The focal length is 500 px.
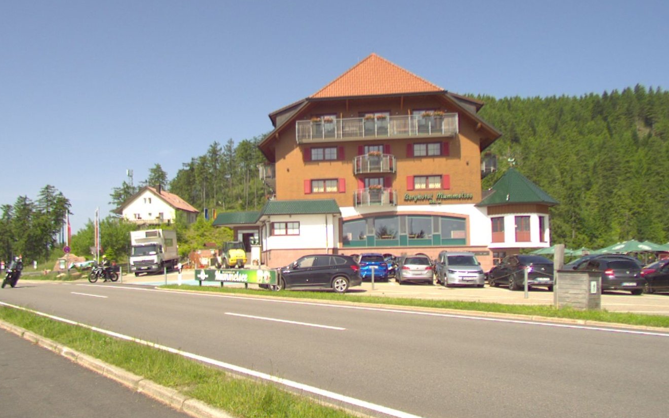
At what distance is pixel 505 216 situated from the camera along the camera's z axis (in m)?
44.6

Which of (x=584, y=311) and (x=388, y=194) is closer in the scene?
(x=584, y=311)

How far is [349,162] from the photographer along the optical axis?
46.5m

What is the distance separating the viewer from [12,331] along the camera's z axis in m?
9.13

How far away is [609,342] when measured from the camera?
7.99 meters

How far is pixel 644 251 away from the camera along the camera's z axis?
46.3 m

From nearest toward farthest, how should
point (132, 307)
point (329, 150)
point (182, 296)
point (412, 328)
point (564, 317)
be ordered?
point (412, 328) < point (564, 317) < point (132, 307) < point (182, 296) < point (329, 150)

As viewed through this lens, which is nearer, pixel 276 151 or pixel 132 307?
pixel 132 307

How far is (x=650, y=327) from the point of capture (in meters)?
9.61

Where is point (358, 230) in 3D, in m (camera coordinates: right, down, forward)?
(2.27, 2.13, 51.15)

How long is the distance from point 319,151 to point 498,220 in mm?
17337

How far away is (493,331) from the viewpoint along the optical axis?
30.4 feet

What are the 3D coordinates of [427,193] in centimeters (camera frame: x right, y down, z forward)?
(817, -128, 4602)

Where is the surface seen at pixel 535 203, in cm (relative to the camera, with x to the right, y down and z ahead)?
(1650, -39, 4388)

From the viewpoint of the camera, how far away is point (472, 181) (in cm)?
4613

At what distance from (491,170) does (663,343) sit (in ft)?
133

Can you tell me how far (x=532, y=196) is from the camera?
4416 cm

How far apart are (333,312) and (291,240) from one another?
32.4 m

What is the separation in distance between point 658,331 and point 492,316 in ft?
10.2

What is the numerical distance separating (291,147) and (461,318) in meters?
37.0

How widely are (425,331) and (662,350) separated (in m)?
3.45

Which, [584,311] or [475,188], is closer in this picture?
[584,311]

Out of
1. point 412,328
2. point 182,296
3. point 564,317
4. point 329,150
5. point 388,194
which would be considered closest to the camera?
point 412,328
